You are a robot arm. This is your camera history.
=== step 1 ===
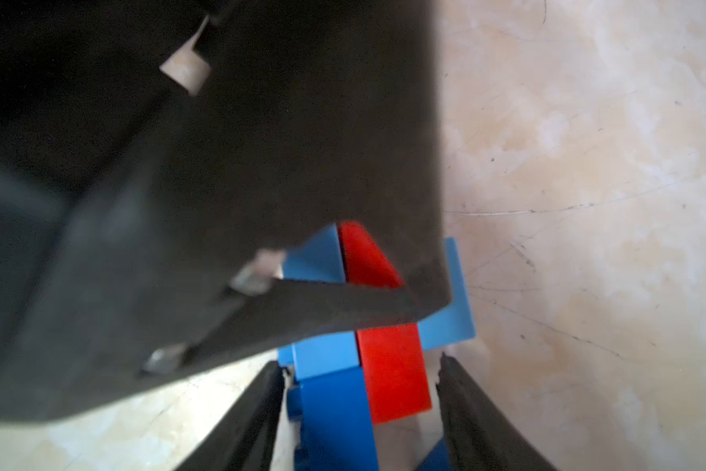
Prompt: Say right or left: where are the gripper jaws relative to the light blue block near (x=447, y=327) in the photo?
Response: left

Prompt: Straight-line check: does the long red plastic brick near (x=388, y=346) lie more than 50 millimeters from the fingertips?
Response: no

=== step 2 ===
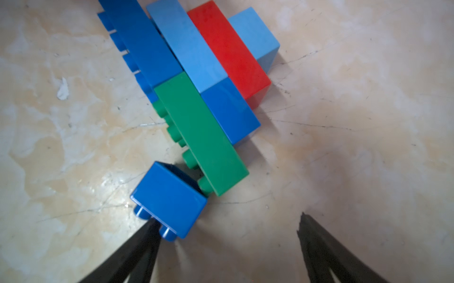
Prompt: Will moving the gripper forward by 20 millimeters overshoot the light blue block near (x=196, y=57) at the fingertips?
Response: no

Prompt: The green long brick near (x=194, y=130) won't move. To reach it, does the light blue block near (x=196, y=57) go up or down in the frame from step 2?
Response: down

